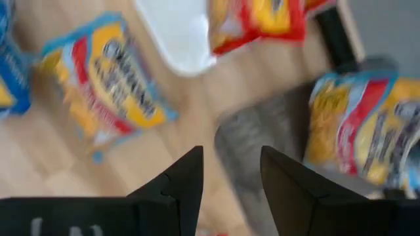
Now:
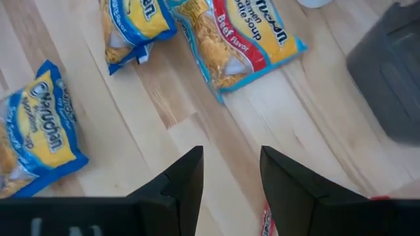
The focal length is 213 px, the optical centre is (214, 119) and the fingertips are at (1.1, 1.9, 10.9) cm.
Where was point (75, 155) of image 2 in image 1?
out of view
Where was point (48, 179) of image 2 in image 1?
out of view
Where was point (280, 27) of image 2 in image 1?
[149, 100]
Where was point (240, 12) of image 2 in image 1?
[106, 88]
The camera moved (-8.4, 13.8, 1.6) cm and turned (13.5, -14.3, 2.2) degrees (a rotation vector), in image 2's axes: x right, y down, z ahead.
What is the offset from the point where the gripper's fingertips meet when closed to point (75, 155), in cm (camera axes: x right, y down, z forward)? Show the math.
Match in image 1: out of view, so can't triangulate
Depth ≈ 24.3 cm
Right of the camera ≈ -16.1 cm
Down from the camera ≈ 4.1 cm
From the fingertips = (right, down, depth) − fingertips = (-16.1, 4.1, 24.3) − (1.1, 1.9, 10.9) = (-17.2, 2.2, 13.4) cm
If I closed now, would that point be between the fingertips? no
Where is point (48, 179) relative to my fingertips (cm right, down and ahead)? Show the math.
Match in image 1: out of view, so can't triangulate
Depth ≈ 25.1 cm
Right of the camera ≈ -19.8 cm
Down from the camera ≈ 7.3 cm
From the fingertips = (right, down, depth) − fingertips = (-19.8, 7.3, 25.1) − (1.1, 1.9, 10.9) = (-20.9, 5.4, 14.2) cm
If I closed now, would that point be between the fingertips? no
